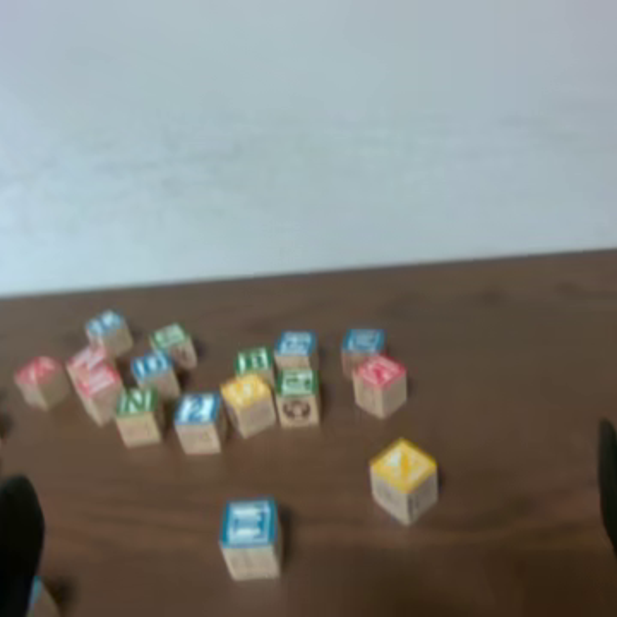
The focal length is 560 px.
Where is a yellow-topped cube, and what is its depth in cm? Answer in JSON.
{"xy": [401, 468], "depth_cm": 34.0}
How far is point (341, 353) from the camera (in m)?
0.45
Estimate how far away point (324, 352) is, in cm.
50.2
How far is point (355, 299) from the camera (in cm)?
57.2
